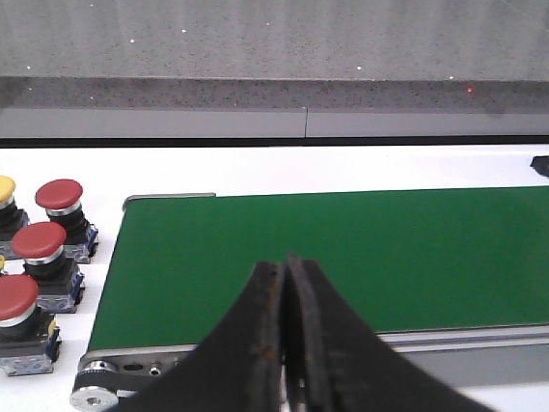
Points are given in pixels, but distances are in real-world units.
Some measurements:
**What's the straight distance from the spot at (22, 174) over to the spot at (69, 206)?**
Looks like 7.4 in.

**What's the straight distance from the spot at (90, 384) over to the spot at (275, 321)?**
Looks like 9.5 in.

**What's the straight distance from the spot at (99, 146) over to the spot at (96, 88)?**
Looks like 3.3 in.

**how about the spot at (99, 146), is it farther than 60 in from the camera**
No.

